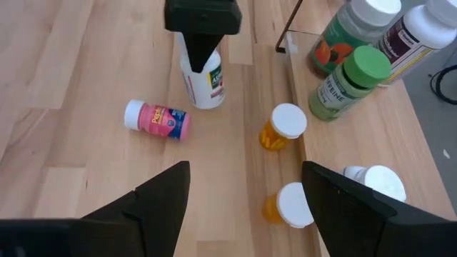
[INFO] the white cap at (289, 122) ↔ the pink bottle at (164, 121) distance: 6 inches
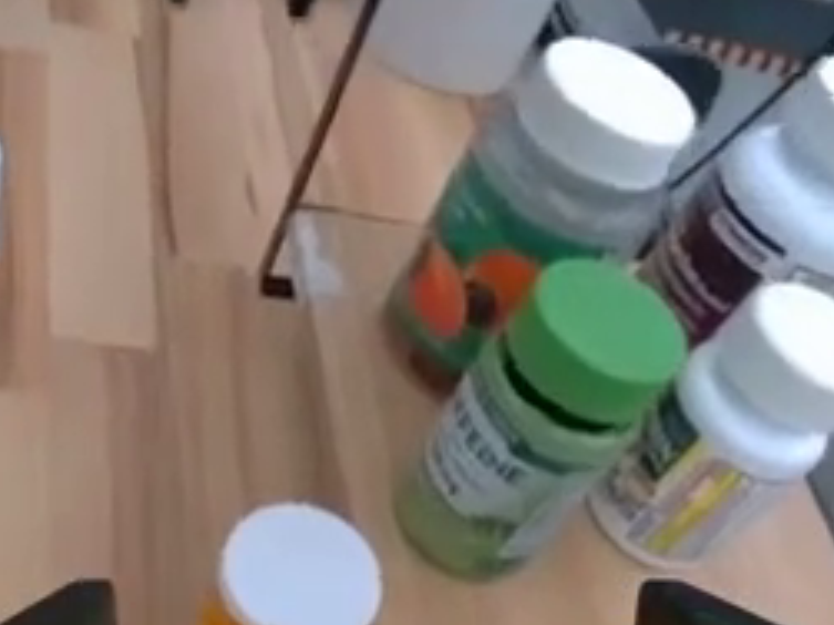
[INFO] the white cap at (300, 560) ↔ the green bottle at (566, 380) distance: 3 inches
